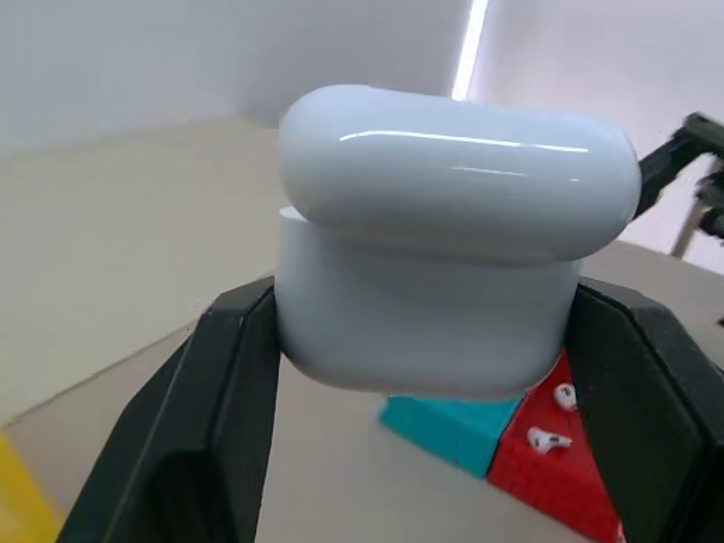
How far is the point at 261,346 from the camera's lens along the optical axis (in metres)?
0.083

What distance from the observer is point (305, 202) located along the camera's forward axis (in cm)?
7.5

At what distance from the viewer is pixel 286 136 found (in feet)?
0.245

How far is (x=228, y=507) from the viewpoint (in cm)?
6.4

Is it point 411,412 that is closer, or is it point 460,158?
point 460,158

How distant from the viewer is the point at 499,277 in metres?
0.084

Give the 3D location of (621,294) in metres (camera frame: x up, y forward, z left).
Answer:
(-0.004, 0.086, -0.041)

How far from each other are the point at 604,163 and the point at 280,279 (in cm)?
5.1

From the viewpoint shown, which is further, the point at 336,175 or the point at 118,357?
the point at 118,357

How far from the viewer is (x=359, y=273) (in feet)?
0.275

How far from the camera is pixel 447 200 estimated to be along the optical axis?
0.072m

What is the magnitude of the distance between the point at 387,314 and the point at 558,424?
255mm

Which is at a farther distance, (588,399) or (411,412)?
(411,412)

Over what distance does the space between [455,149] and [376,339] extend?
0.108 ft

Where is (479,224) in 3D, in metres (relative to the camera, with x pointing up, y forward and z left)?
(0.006, 0.074, -0.016)

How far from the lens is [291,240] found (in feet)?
0.282

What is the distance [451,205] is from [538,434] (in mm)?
251

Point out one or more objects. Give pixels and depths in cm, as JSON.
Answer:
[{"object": "white case", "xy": [451, 255], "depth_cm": 8.1}]
